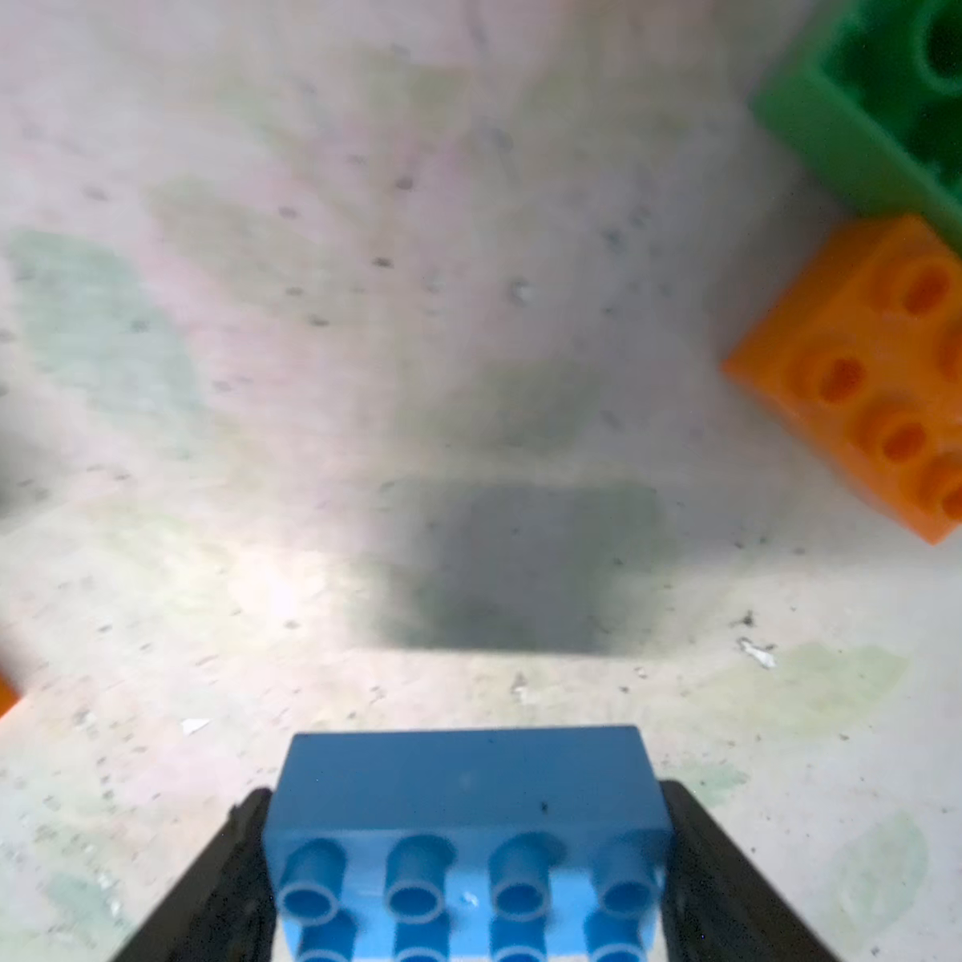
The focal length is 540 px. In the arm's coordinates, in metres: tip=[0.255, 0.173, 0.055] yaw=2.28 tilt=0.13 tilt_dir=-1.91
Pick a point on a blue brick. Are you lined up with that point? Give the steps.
Blue brick: at (468, 782)
Going straight down, the gripper lands at: (456, 805)
Error right in the image ~ 0.002 m
Error up in the image ~ 0.011 m
Image right, in the arm's axes = (cos(yaw), sin(yaw)) = (cos(2.28), sin(2.28)) = (-0.651, 0.759)
Image up, in the arm's axes = (-sin(yaw), cos(yaw)) = (-0.759, -0.651)
Move = error right * image right + error up * image up = 0.002 * (-0.651, 0.759) + 0.011 * (-0.759, -0.651) = (-0.010, -0.006) m
Target = tip + move = (0.255, 0.173) + (-0.010, -0.006) = (0.245, 0.167) m
Length of the move = sqrt((-0.010)**2 + (-0.006)**2) = 0.012 m
Lined up (within 0.02 m)? 0.012 < 0.02, so yes
